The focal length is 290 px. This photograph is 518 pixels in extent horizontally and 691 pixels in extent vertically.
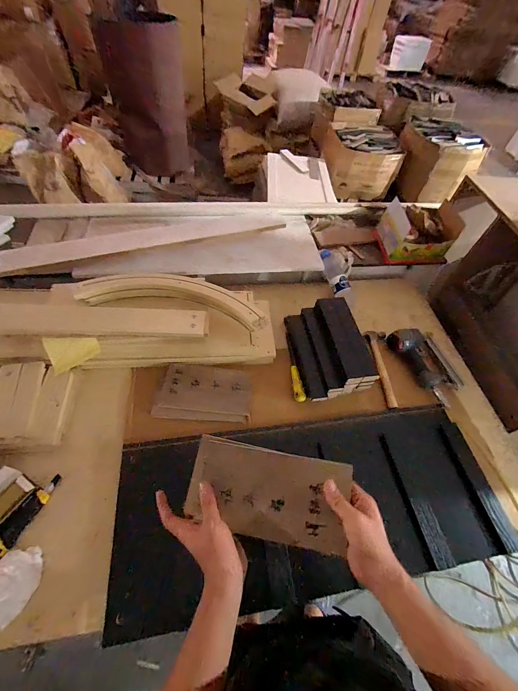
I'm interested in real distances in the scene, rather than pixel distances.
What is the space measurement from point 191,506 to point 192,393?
359 millimetres

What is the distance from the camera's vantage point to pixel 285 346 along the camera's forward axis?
3.092 feet

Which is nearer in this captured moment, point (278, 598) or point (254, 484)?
point (254, 484)

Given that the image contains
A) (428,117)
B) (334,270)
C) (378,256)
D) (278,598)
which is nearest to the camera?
(278,598)

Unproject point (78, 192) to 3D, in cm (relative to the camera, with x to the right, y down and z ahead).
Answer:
(-128.0, -108.4, 202.1)

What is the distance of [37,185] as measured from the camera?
6.522 ft

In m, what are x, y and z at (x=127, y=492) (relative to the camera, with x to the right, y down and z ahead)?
(-0.306, 0.341, 0.664)

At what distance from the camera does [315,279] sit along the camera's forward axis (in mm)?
1079

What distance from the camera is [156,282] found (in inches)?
33.67

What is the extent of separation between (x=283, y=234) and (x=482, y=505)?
1.003 m

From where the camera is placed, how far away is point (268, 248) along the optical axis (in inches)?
41.89

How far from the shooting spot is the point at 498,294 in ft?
3.983

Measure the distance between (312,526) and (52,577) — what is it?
1.778 ft

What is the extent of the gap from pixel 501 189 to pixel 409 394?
4.409 feet

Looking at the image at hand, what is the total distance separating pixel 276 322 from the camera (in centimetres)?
100.0

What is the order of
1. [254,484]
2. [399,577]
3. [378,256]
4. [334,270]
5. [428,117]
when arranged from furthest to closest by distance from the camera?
[428,117]
[378,256]
[334,270]
[254,484]
[399,577]

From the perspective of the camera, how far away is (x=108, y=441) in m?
0.729

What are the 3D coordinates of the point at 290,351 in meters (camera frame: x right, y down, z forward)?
(0.101, 0.019, 0.930)

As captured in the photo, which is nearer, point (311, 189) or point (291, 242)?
point (291, 242)

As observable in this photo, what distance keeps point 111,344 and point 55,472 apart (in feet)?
1.088

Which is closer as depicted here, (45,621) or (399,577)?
(399,577)

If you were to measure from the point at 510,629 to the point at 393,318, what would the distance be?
54.75 inches

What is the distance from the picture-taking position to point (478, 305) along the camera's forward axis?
128.4cm
